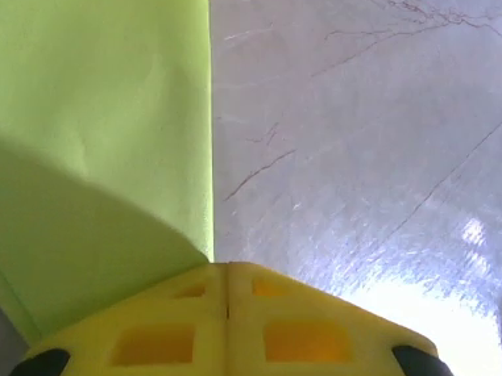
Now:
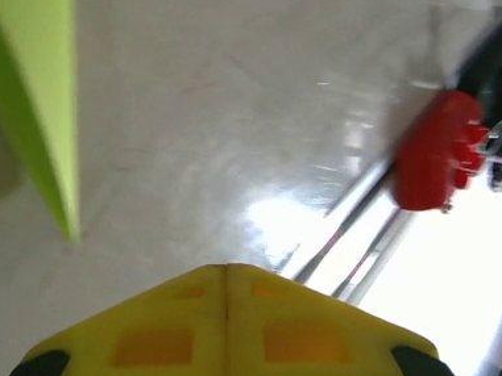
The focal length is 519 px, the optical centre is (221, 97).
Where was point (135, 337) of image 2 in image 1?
on the gripper
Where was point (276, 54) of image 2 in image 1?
hidden
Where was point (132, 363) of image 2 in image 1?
on the gripper
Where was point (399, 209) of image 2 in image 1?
out of view
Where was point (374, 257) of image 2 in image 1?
out of view
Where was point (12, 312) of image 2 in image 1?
out of view
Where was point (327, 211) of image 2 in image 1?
out of view
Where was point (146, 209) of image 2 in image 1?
out of view
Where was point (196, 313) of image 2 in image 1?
on the gripper
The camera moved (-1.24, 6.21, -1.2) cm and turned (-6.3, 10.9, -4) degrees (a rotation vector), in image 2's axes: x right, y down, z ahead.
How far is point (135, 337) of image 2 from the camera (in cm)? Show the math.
In image 1: it moves with the camera, so can't triangulate
Depth ≈ 7.1 cm
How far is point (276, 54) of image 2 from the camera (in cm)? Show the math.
In image 1: hidden, so can't triangulate
Depth ≈ 14.6 cm
